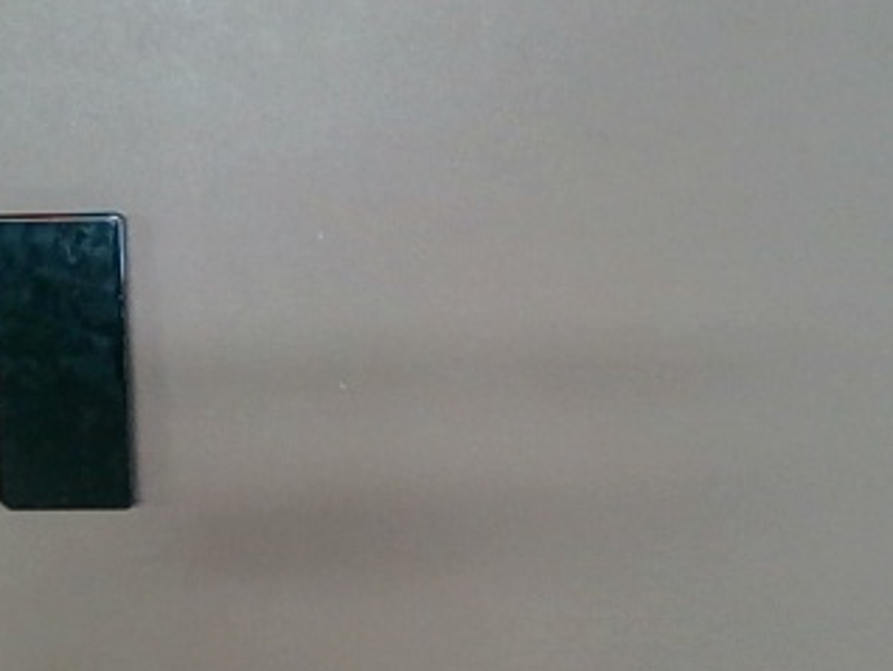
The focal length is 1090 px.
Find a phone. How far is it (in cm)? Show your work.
Pixel: (68, 363)
Opposite edges: (53, 217), (66, 509)
Size in the image = sqrt((66 - 53)**2 + (509 - 217)**2) = 292 px
Actual size ~ 15.7 cm
Depth = focal length * actual size / size in the image = 1090 * 15.7 / 292 = 58.6 cm
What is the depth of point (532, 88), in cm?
55.6
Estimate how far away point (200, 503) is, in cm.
59.5
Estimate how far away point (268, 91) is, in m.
0.554
